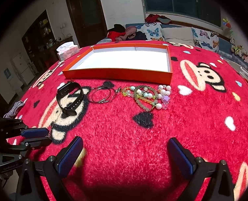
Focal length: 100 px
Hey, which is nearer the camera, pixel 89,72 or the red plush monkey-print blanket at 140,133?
the red plush monkey-print blanket at 140,133
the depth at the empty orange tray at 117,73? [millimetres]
approximately 212 millimeters
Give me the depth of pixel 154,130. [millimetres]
approximately 127 millimeters
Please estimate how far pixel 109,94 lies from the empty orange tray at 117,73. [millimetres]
approximately 52 millimeters
